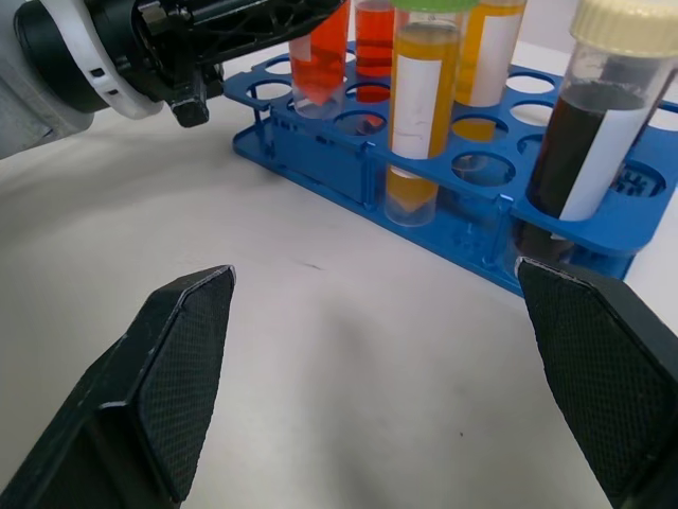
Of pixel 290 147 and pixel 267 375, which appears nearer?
pixel 267 375

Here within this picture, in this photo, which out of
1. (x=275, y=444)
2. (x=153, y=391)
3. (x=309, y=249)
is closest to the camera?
(x=153, y=391)

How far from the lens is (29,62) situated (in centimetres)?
16.8

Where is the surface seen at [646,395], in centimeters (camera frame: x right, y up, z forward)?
(4.6, -2.1, 6.1)

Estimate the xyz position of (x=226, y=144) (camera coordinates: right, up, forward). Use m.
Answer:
(-0.072, 0.075, 0.288)

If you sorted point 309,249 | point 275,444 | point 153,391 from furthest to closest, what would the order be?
point 309,249, point 275,444, point 153,391

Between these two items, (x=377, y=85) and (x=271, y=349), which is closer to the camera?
(x=271, y=349)

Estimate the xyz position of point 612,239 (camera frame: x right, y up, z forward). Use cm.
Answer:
(10.4, 0.5, 15.4)

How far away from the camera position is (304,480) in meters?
0.135

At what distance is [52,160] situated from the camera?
0.279 meters

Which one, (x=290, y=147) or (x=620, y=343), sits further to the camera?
(x=290, y=147)

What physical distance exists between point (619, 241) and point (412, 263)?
0.085m

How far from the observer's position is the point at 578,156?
0.146m

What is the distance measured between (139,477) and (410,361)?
0.395 feet

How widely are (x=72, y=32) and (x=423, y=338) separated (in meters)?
0.178

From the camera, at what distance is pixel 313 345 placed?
172 mm

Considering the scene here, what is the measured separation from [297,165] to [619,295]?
7.70 inches

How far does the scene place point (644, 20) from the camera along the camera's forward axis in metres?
0.114

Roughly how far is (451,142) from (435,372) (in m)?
0.108

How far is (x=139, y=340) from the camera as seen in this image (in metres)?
0.065

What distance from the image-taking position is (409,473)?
5.37 inches

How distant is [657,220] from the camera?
0.160 meters
